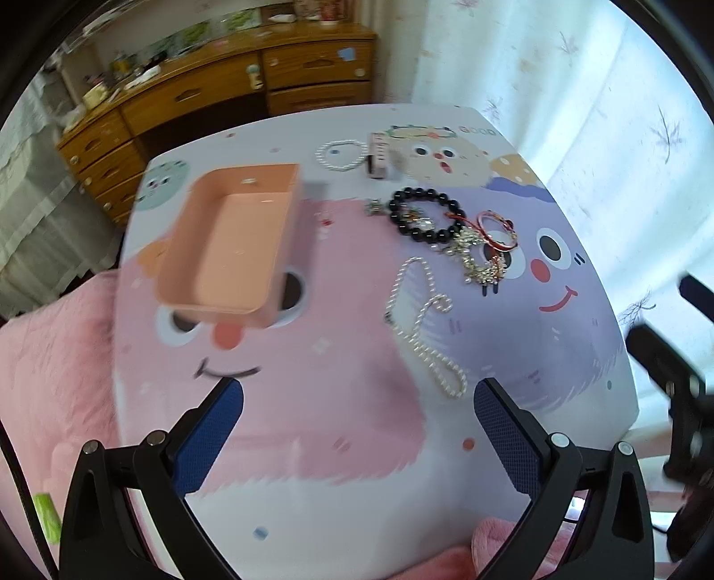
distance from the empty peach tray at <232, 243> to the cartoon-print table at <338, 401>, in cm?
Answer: My estimate is 20.5 cm.
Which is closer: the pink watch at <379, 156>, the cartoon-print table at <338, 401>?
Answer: The cartoon-print table is nearer the lens.
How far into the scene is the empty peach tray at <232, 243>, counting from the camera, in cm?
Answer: It's about 28.4 cm away.
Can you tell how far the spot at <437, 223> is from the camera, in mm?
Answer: 305 mm.
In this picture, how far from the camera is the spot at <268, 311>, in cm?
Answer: Maybe 23.1 cm.
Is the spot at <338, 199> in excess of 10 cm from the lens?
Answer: yep
